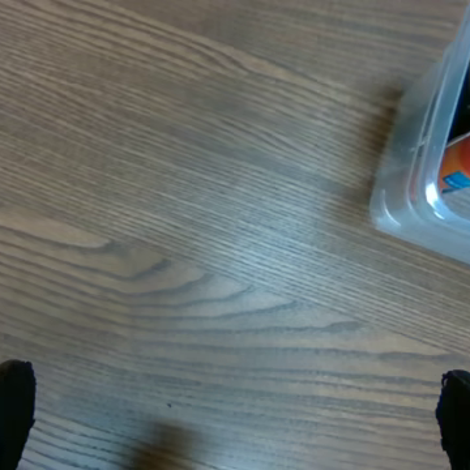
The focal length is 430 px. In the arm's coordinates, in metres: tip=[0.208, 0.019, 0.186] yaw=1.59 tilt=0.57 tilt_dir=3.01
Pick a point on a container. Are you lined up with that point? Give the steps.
Container: at (458, 222)
Going straight down, the gripper lands at: (206, 314)
Gap right in the image ≈ 0.121 m
Gap up in the image ≈ 0.053 m
Image right, in the arm's axes = (cos(yaw), sin(yaw)) = (cos(1.59), sin(1.59)) = (-0.019, 1.000)
Image up, in the arm's axes = (-sin(yaw), cos(yaw)) = (-1.000, -0.019)
Move = gap right × image right + gap up × image up = 0.121 × (-0.019, 1.000) + 0.053 × (-1.000, -0.019) = (-0.055, 0.120) m
Target = tip + move = (0.208, 0.019) + (-0.055, 0.120) = (0.153, 0.139) m
Length of the move = √((-0.055)² + 0.120²) = 0.132 m
Lined up (within 0.02 m)? 0.132 ≥ 0.02, so no
